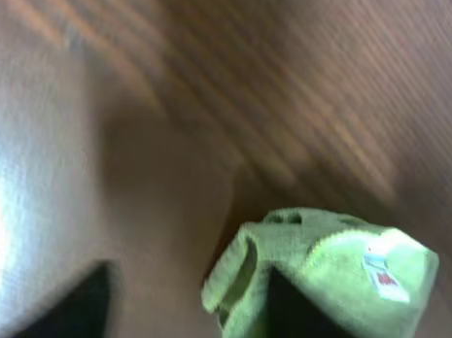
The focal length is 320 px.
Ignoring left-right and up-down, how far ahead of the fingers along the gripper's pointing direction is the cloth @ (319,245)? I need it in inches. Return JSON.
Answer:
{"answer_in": 2.0}
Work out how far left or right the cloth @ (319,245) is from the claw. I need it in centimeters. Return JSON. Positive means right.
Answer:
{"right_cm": 6.7}
